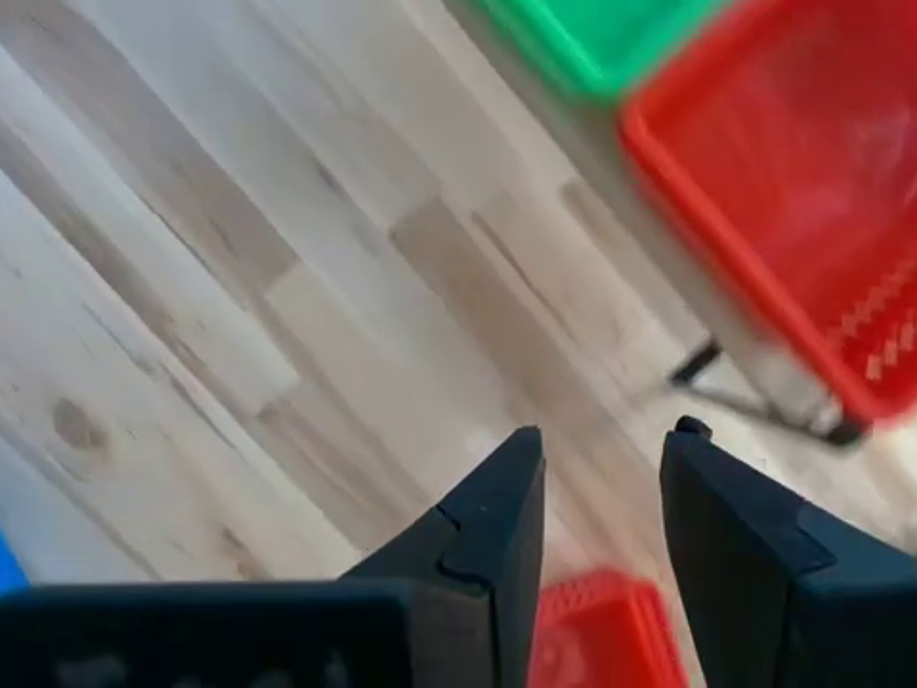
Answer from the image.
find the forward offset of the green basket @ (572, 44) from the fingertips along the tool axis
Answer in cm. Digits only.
7.6
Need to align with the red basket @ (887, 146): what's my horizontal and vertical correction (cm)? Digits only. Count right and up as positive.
11.1, 4.6
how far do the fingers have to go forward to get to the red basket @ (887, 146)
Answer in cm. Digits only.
13.4
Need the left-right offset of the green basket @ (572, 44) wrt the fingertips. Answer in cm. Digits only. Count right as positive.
-0.4
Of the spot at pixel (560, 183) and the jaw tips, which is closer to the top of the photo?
the spot at pixel (560, 183)
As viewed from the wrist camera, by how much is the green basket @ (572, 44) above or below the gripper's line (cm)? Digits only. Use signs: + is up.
7.2
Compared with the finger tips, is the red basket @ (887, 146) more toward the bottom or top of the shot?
top
